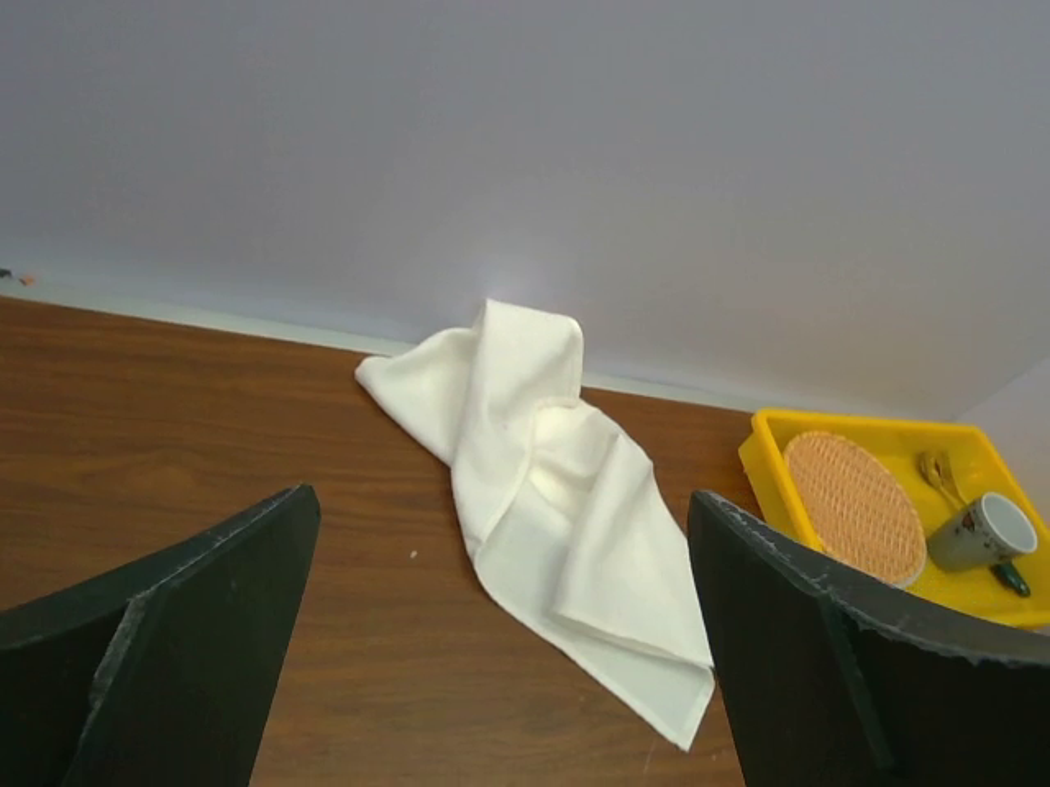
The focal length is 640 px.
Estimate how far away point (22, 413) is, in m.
0.48
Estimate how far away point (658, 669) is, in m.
0.54
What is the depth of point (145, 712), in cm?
8.2
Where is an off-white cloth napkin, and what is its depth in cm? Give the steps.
Position in the image: (575, 540)
Endpoints: (454, 329), (696, 729)
Apparent size = sqrt((696 - 454)^2 + (729 - 329)^2) = 468 px
Actual size ≈ 41.1 cm
Distance = focal length * actual size / apparent size = 640 * 41.1 / 468 = 56.2 cm
